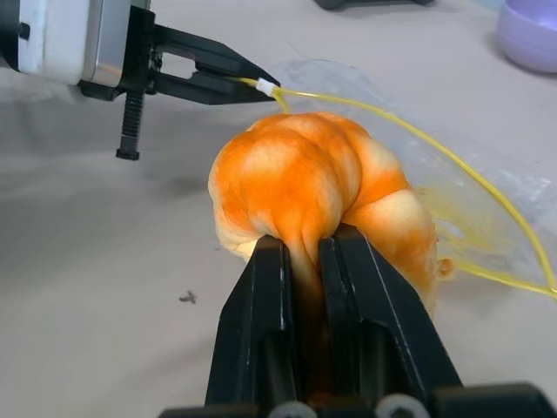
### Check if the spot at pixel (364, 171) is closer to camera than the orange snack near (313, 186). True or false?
false

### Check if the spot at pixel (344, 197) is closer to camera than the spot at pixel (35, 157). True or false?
true

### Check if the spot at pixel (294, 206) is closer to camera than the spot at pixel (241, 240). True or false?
true

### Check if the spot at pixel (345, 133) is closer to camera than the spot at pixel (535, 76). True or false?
true

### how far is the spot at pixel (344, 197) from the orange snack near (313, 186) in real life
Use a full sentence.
The distance separating the orange snack near (313, 186) and the spot at pixel (344, 197) is roughly 1.4 cm.

